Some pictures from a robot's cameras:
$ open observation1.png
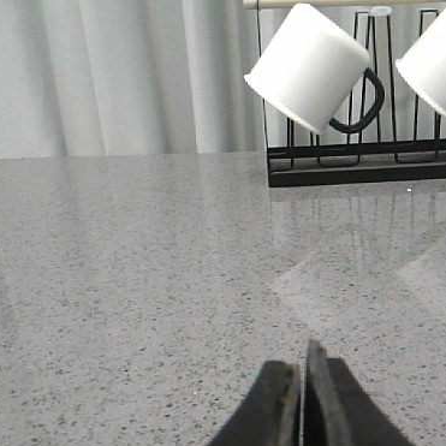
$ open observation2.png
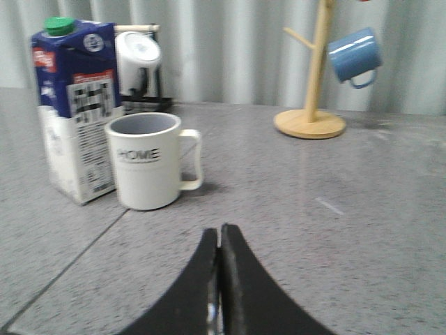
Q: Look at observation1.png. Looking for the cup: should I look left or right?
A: Right
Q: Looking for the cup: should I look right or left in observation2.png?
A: Left
